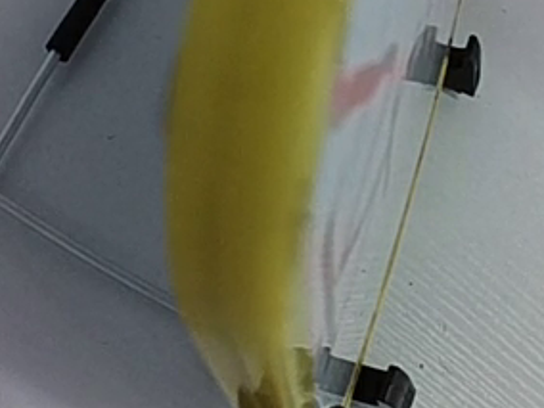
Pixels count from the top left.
**Question:** Measure how far the surface at (407, 246) and the surface at (112, 334) are from each other. Answer in mm.
**Answer:** 123 mm

**Question:** How far away from the viewer does the surface at (52, 288) sit, in mm?
**Answer:** 215 mm

**Question:** Estimate the true distance between the surface at (16, 192) and the surface at (52, 288). Answer in mm.
**Answer:** 37 mm

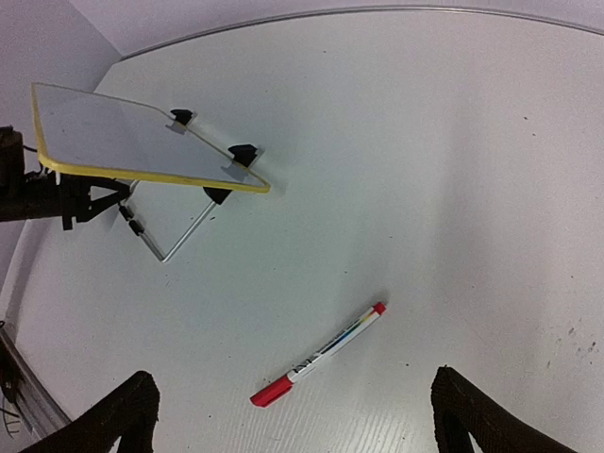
**Question:** Measure how far the surface at (196, 418) and the surface at (364, 25) are from each other. Answer in mm.
**Answer:** 538 mm

**Question:** How far away from the viewer does the surface at (196, 418) sit, in mm?
**Answer:** 276 mm

**Question:** Estimate the true distance between the surface at (100, 362) and the surface at (437, 267). Answer in mm.
**Answer:** 409 mm

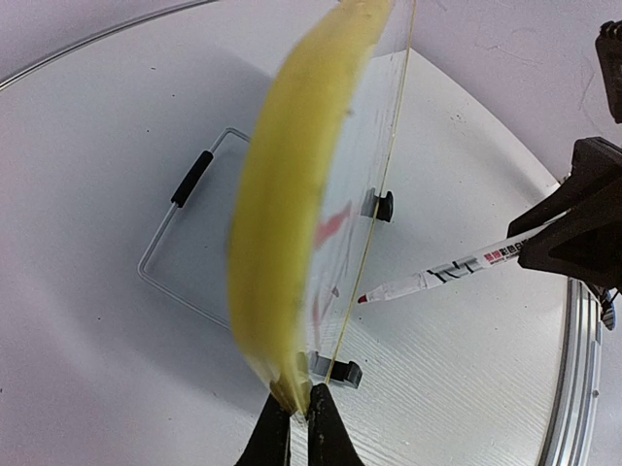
**Question:** Measure how far the surface at (83, 318) and the surface at (54, 15) are from each other. Answer in mm.
**Answer:** 356 mm

**Question:** How far away from the viewer does the surface at (430, 228) sit, in mm?
**Answer:** 329 mm

**Question:** Estimate the true distance between the surface at (200, 324) and the surface at (190, 212). Answer in mm.
**Answer:** 88 mm

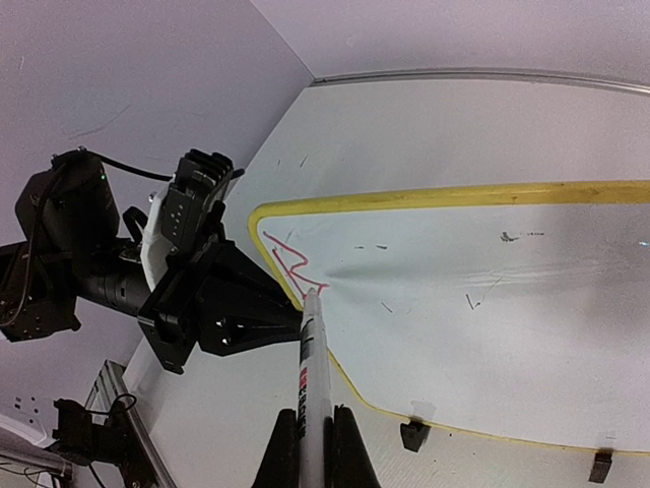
**Question:** Measure how far the surface at (106, 50) and the surface at (522, 68) are from each other. Answer in mm.
**Answer:** 651 mm

**Question:** How far away from the viewer does the surface at (106, 50) sit, in mm?
**Answer:** 448 mm

**Question:** Estimate the true distance between the surface at (111, 278) and the surface at (558, 105). Answer in mm.
**Answer:** 491 mm

